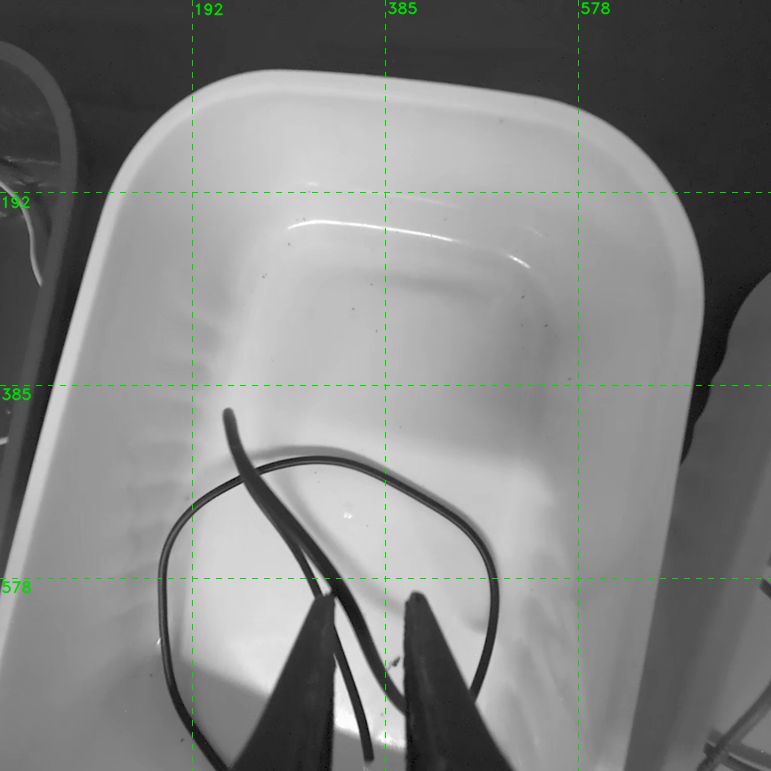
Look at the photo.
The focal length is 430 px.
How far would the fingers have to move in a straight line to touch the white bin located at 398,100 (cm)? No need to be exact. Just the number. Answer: 12
